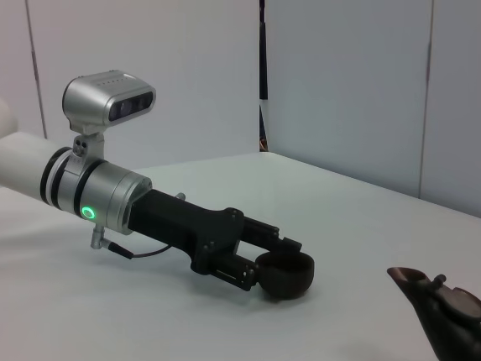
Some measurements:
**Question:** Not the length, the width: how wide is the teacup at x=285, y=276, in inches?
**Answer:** Roughly 2.0 in

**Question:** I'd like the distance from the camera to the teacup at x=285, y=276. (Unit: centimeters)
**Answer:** Roughly 43.4 cm

